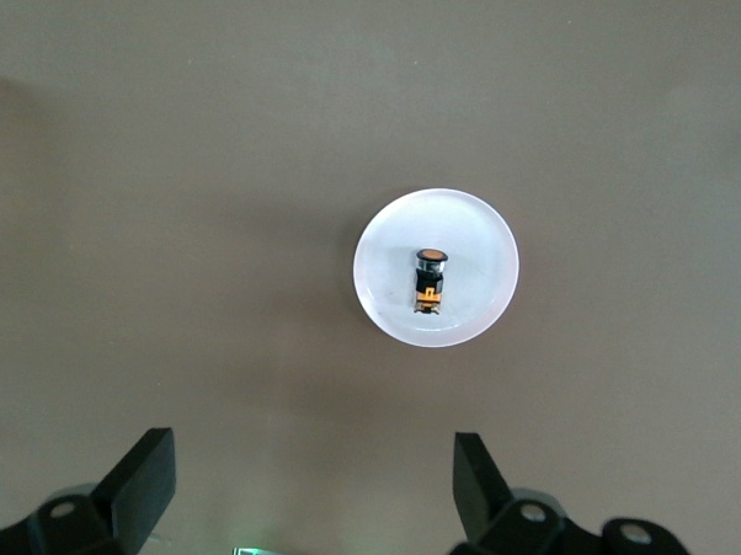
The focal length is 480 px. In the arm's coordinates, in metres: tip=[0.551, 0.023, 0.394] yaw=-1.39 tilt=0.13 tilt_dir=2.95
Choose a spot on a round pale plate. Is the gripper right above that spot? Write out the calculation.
Round pale plate: pixel (486, 305)
Going straight down, the gripper lands at: (352, 242)
Error right in the image ≈ 0.155 m
Error up in the image ≈ -0.075 m
Image right, in the arm's axes = (cos(yaw), sin(yaw)) = (cos(-1.39), sin(-1.39)) = (0.180, -0.984)
Image up, in the arm's axes = (-sin(yaw), cos(yaw)) = (0.984, 0.180)
Move = error right × image right + error up × image up = 0.155 × (0.180, -0.984) + (-0.075) × (0.984, 0.180) = (-0.046, -0.166) m
Target = tip + move = (0.551, 0.023) + (-0.046, -0.166) = (0.505, -0.143) m
Length of the move = √((-0.046)² + (-0.166)²) = 0.172 m
Lined up (within 0.02 m)? 0.172 ≥ 0.02, so no
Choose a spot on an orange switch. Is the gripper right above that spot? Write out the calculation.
Orange switch: pixel (427, 278)
Going straight down, the gripper lands at: (352, 242)
Error right in the image ≈ 0.082 m
Error up in the image ≈ -0.034 m
Image right, in the arm's axes = (cos(yaw), sin(yaw)) = (cos(-1.39), sin(-1.39)) = (0.180, -0.984)
Image up, in the arm's axes = (-sin(yaw), cos(yaw)) = (0.984, 0.180)
Move = error right × image right + error up × image up = 0.082 × (0.180, -0.984) + (-0.034) × (0.984, 0.180) = (-0.019, -0.087) m
Target = tip + move = (0.551, 0.023) + (-0.019, -0.087) = (0.532, -0.064) m
Length of the move = √((-0.019)² + (-0.087)²) = 0.089 m
Lined up (within 0.02 m)? 0.089 ≥ 0.02, so no
